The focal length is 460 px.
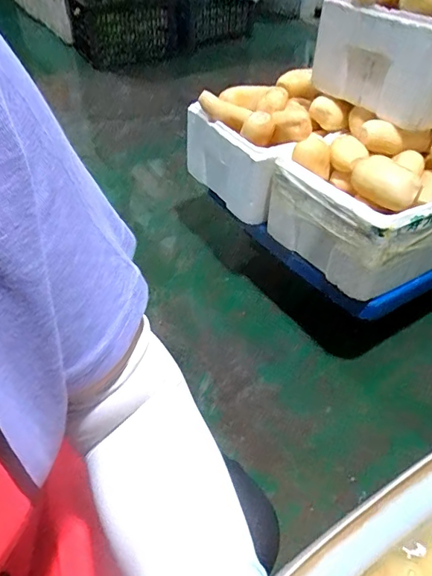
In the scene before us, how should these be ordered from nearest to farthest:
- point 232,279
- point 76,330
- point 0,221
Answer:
point 0,221 < point 76,330 < point 232,279

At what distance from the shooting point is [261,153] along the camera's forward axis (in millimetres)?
922

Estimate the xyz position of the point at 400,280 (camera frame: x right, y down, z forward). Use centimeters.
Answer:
(36.2, -1.4, 89.7)

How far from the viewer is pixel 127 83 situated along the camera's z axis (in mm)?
2357

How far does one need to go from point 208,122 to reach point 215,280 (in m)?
0.426

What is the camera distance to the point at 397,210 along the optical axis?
0.800 meters

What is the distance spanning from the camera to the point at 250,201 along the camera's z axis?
1.005 meters

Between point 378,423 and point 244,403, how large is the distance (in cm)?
28.1

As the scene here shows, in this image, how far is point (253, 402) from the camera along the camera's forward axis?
993 mm

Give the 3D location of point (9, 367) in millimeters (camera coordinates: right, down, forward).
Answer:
(-107, 41, 237)

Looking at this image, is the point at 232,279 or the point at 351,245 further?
the point at 232,279

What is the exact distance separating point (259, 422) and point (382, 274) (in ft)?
1.304

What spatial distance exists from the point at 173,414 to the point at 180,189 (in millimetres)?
1365

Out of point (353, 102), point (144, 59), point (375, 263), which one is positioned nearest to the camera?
point (375, 263)

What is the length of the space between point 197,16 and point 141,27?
1.327 feet

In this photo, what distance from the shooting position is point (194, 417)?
0.327 metres

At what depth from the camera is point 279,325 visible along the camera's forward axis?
113.8 cm

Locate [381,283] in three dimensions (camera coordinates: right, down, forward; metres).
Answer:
(0.314, -0.008, 0.865)

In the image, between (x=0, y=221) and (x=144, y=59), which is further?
(x=144, y=59)

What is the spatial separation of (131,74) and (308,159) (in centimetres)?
177.9

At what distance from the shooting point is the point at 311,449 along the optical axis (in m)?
0.928

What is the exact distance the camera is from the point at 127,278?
29.1 centimetres

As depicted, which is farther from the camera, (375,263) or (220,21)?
(220,21)
